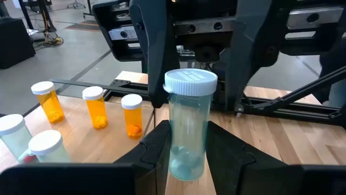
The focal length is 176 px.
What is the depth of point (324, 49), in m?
0.13
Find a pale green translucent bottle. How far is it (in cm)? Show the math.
Pixel: (186, 135)
Opposite edges: (175, 177), (192, 69)
Apparent size = √((192 − 175)² + (177 − 69)²) = 109 px
Actual size ≈ 6.4 cm
Distance from the camera = focal length × actual size / apparent size = 176 × 6.4 / 109 = 10.3 cm
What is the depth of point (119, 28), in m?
0.15
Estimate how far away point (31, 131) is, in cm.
25.3
